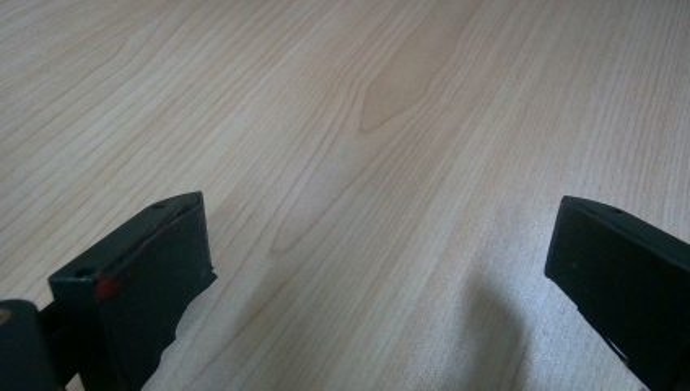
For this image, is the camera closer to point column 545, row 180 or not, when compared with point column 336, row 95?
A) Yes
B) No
A
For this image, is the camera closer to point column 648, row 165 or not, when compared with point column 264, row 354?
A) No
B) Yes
A
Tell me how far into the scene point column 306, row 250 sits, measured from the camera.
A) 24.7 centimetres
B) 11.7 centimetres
B
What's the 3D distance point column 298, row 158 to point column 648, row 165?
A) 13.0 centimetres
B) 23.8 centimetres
A
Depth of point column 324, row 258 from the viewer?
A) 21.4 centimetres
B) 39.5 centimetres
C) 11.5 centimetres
C
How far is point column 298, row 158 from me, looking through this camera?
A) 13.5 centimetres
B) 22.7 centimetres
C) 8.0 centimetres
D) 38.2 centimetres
A
